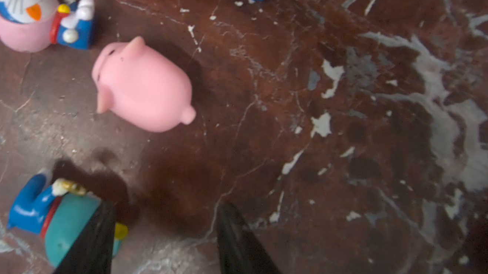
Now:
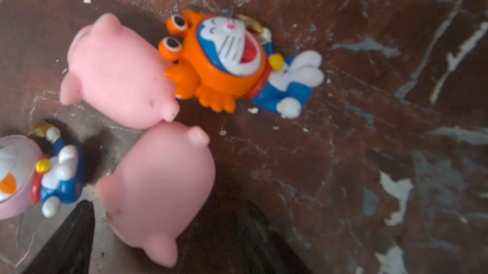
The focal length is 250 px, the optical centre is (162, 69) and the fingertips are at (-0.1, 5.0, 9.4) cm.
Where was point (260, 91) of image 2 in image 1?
out of view
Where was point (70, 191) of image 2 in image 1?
[87, 31]
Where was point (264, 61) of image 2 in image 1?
out of view
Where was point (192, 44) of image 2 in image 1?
out of view
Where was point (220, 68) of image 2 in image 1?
out of view
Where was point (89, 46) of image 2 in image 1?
out of view
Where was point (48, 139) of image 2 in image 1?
[65, 0]
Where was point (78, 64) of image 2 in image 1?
out of view
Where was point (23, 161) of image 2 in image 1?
[48, 1]
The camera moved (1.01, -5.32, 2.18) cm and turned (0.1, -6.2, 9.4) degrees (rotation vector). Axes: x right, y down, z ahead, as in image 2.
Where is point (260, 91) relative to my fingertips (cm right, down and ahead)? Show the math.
In image 1: out of view, so can't triangulate
Depth ≈ 8.3 cm
Right of the camera = (x - centre x) · depth / focal length = (260 - 162) · 8.3 / 250 = 3.3 cm
Down from the camera = (y - centre y) · depth / focal length = (91 - 69) · 8.3 / 250 = 0.7 cm
From the fingertips = (right, down, depth) - fingertips = (3.3, 0.7, 8.3) - (-0.1, 5.0, 9.4) = (3.4, -4.3, -1.1) cm
Between the fingers? no
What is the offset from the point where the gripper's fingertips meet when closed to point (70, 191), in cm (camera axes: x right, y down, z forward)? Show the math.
In image 1: (87, 31)
Lens distortion: small
Corrected for the turn = (87, 31) rotated by (-0.1, 6.2, -9.4) degrees = (111, 43)
Shift in y = 43 - 191 = -148 px
Pixels from centre = 43 - 69 = -26 px
Depth = (focal length · move down - pixels from centre · move ahead) / shift = (250 · (-5.32) - (-26) · 2.18) / (-148) = (-1330 - (-56.68)) / (-148) = -1273.32 / (-148) = 8.6 cm
Right of the camera ≈ -3.2 cm
Down from the camera ≈ 3.9 cm
From the fingertips = (right, down, depth) - fingertips = (-3.2, 3.9, 8.6) - (-0.1, 5.0, 9.4) = (-3.1, -1.1, -0.8) cm
Between the fingers? maybe
